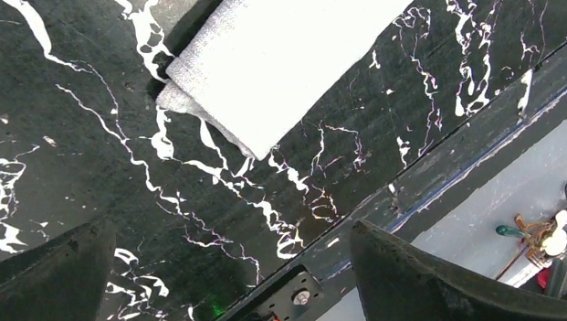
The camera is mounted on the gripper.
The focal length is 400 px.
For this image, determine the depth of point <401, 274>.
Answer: Point <401, 274> sits about 10.5 cm away.
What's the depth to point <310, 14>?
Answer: 21.5 cm.
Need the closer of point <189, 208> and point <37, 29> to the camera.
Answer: Point <37, 29>, by the look of it.
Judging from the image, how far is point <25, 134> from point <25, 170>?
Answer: The distance is about 2.2 cm.
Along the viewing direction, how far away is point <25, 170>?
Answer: Somewhere near 19.8 cm.
